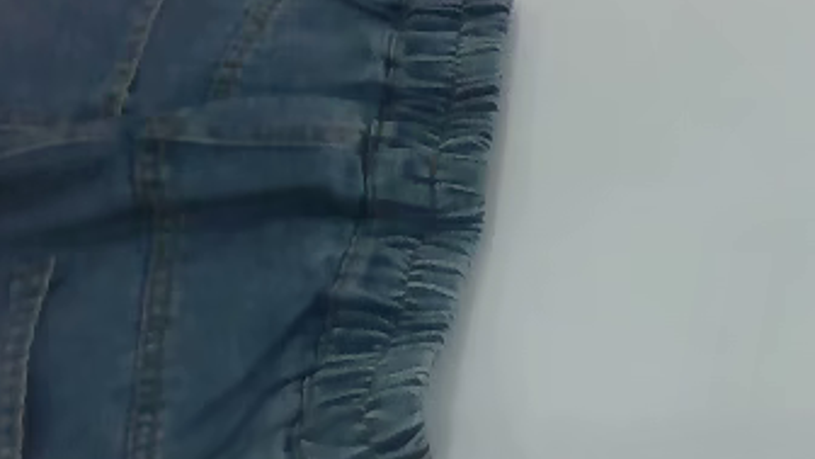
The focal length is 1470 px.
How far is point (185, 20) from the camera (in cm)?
56.1
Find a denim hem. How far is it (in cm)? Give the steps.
Position in the image: (428, 149)
Opposite edges: (354, 230), (470, 258)
Size in pixels = √((470 - 354)² + (258 - 230)²) = 119 px
True size ≈ 4.1 cm
Distance = focal length × true size / size in pixels = 1470 × 4.1 / 119 = 50.6 cm
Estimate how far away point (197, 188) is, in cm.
50.6
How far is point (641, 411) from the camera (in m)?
0.471
